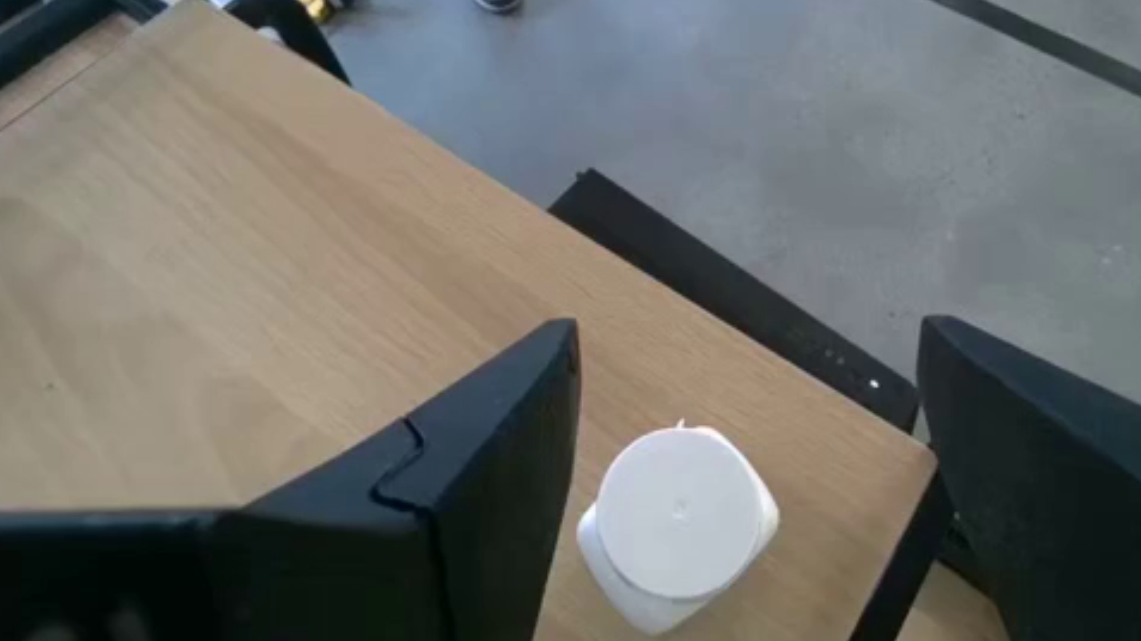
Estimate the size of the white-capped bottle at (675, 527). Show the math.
Actual size ≈ 3.9 cm
Endpoints: (620, 453), (724, 591)
Size in the image = sqrt((724 - 620)^2 + (591 - 453)^2) = 173 px
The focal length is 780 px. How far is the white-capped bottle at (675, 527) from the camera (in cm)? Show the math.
Depth = focal length * actual size / size in the image = 780 * 3.9 / 173 = 17.6 cm
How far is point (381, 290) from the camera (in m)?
0.299
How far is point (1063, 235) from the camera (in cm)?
141.4
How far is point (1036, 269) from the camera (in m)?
1.375
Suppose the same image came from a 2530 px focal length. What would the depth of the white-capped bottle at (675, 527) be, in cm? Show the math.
Depth = focal length * actual size / size in the image = 2530 * 3.9 / 173 = 57.0 cm
